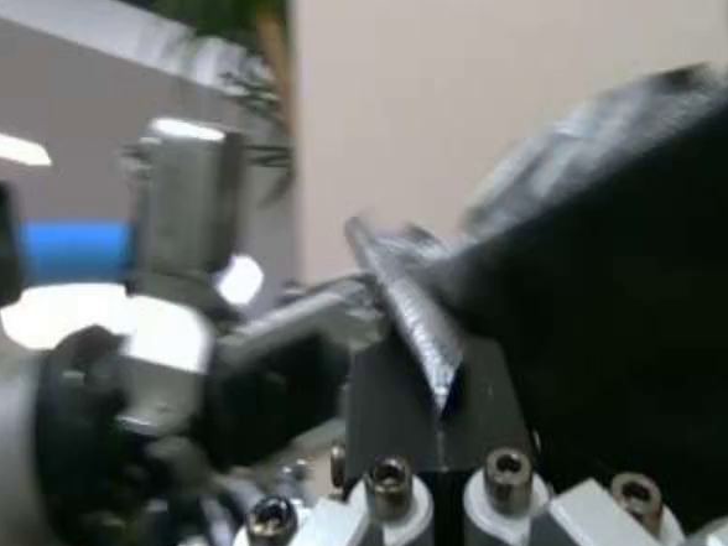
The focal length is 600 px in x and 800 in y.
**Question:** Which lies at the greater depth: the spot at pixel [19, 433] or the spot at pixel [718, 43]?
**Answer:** The spot at pixel [718, 43].

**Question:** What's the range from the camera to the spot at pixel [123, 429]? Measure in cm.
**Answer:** 20.6 cm.

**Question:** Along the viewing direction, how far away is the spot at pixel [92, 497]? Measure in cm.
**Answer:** 21.0 cm.

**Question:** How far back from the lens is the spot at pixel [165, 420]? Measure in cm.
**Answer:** 19.8 cm.

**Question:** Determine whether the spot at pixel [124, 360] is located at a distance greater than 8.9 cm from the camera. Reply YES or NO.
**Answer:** YES.

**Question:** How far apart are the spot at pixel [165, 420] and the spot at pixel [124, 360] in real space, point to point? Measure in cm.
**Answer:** 2.1 cm.

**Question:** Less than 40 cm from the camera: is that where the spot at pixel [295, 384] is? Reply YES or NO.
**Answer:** YES.

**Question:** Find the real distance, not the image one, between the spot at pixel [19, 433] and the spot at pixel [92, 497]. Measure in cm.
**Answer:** 3.0 cm.

